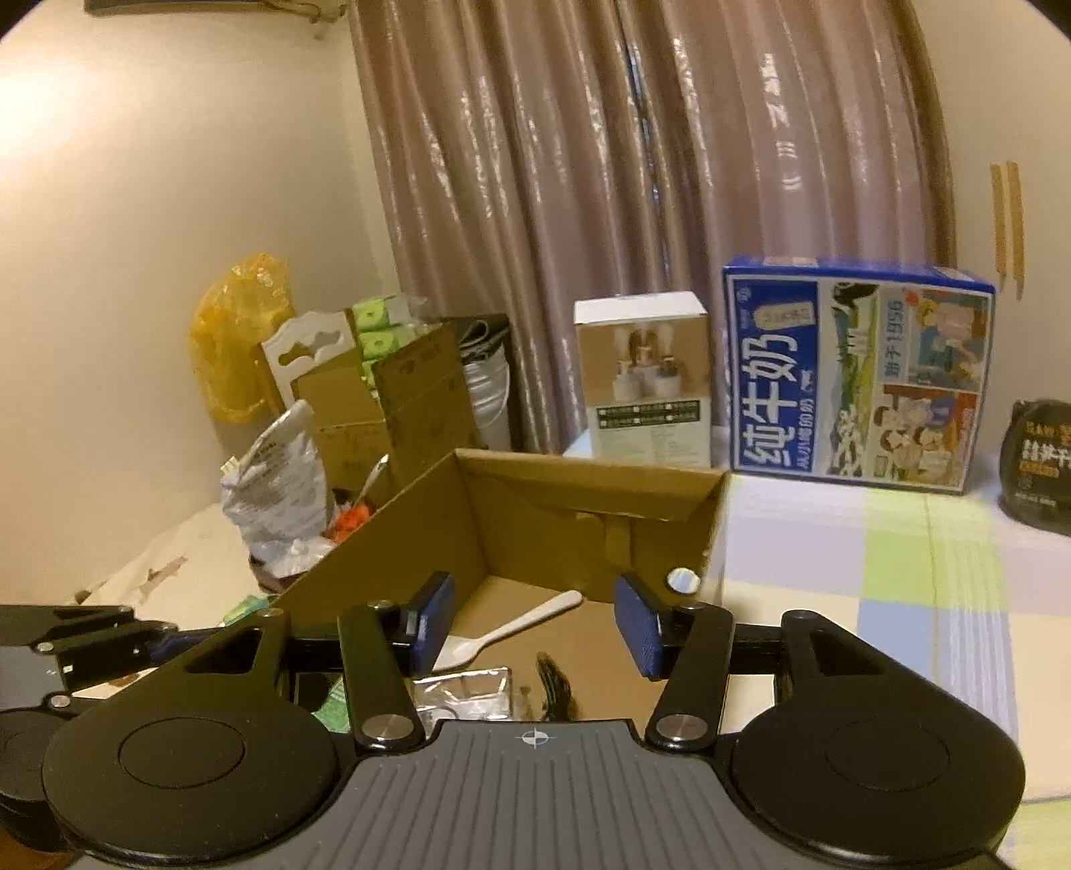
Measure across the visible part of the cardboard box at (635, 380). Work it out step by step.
Physical span ≈ 13.0 cm
Endpoints: (582, 382), (709, 378)
Apparent span = sqrt((709 - 582)^2 + (382 - 378)^2) = 127 px
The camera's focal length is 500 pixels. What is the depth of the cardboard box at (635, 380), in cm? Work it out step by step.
Distance from the camera = focal length * physical span / apparent span = 500 * 13.0 / 127 = 51.2 cm
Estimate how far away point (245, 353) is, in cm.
118.6
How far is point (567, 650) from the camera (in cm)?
35.6
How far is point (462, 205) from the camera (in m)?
1.540
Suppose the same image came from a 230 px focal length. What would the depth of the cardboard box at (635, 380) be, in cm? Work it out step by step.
Distance from the camera = focal length * physical span / apparent span = 230 * 13.0 / 127 = 23.5 cm
